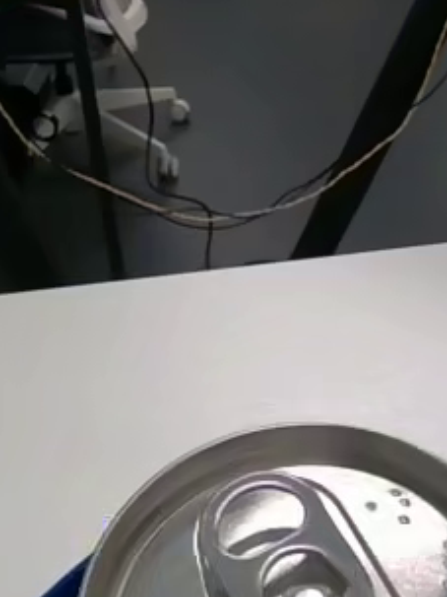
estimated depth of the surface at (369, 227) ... 192.5cm
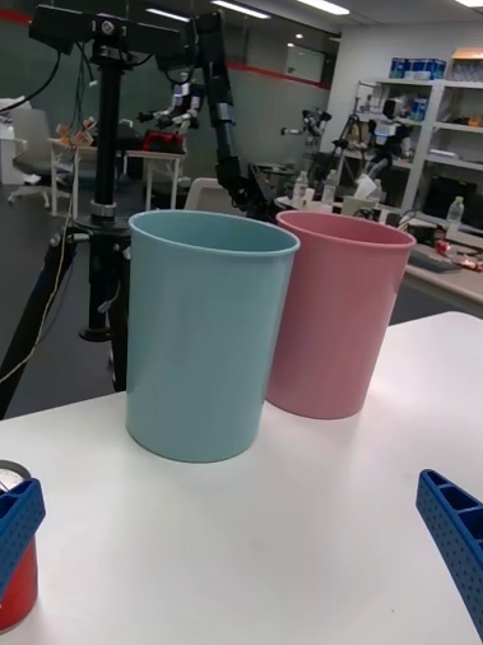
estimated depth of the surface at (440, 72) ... 704.3cm
